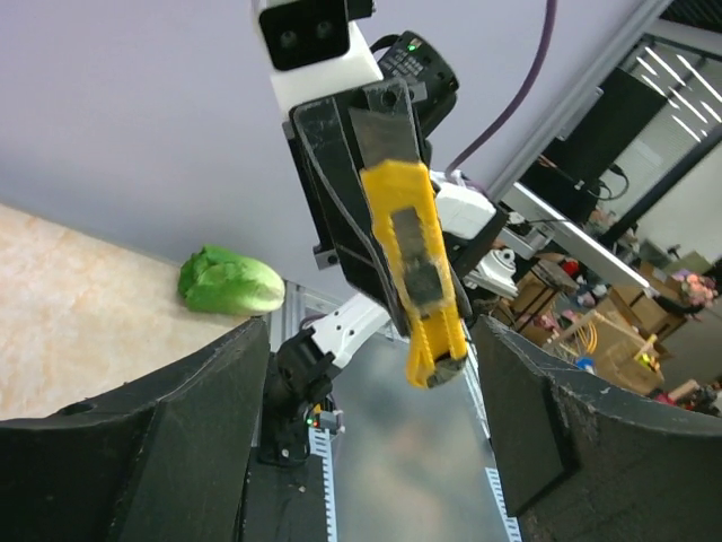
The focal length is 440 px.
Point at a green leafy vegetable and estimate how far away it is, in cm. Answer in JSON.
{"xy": [221, 281], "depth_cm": 70.0}
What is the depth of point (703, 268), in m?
3.596
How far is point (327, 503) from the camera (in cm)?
60.5
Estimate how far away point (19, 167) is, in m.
0.715
